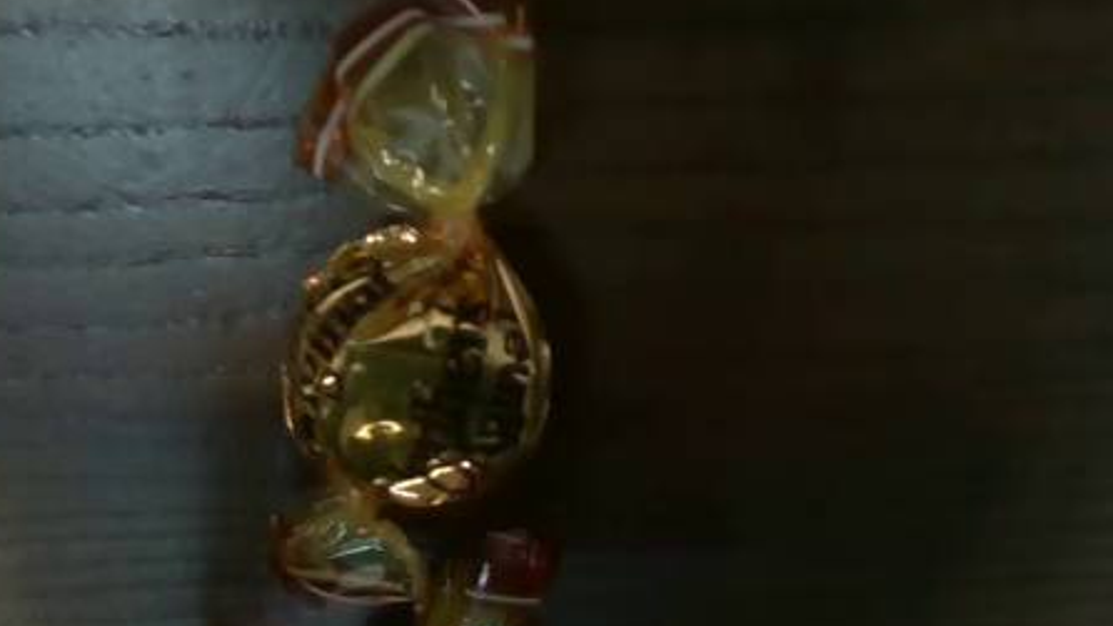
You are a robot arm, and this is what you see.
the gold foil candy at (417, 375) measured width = 22 mm
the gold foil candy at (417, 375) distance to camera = 65 mm
